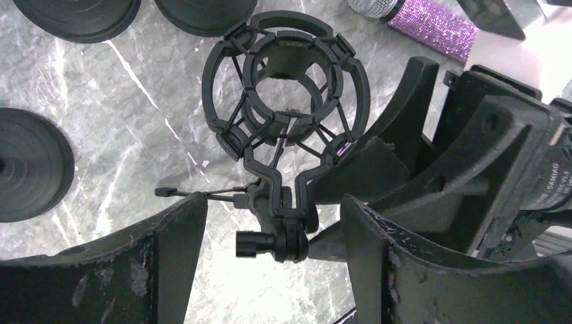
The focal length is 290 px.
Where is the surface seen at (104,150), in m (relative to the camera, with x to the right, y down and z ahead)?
(-0.186, -0.013, 0.298)

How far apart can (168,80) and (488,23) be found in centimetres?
27.7

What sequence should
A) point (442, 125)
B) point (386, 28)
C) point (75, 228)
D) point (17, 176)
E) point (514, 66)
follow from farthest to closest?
point (386, 28) → point (75, 228) → point (17, 176) → point (442, 125) → point (514, 66)

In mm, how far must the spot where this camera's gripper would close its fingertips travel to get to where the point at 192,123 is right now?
199

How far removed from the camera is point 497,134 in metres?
0.113

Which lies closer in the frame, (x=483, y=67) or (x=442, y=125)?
(x=483, y=67)

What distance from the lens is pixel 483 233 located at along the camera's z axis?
13.6 cm

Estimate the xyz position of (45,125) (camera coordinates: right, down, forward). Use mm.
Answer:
(-230, -37, 276)

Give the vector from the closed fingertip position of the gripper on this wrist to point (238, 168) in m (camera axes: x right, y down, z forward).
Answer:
(-0.046, -0.012, 0.178)

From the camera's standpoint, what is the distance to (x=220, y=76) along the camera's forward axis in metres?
0.315

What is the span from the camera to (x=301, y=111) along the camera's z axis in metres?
0.336

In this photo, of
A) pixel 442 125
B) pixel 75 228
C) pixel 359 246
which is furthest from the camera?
pixel 75 228

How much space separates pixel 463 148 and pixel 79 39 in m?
0.334

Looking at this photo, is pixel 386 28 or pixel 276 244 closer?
pixel 276 244

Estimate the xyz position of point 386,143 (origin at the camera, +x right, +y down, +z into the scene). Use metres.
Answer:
(0.064, -0.013, 0.184)

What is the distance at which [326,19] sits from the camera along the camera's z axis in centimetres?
33.4

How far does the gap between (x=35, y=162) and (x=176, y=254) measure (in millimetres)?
257

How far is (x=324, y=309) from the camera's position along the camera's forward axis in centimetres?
36.2

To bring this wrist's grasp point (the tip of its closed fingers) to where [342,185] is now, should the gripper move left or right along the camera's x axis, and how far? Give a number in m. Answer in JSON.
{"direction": "right", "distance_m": 0.044}

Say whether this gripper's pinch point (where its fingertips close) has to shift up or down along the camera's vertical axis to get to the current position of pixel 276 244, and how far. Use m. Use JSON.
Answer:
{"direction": "down", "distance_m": 0.021}

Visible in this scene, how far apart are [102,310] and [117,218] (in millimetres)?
277

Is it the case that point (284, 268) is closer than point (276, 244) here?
No

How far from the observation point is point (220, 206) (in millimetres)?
326

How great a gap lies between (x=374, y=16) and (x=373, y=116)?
4.42 inches

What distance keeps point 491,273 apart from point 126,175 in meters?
0.327

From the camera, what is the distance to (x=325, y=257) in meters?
0.165

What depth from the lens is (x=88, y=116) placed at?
0.960 ft
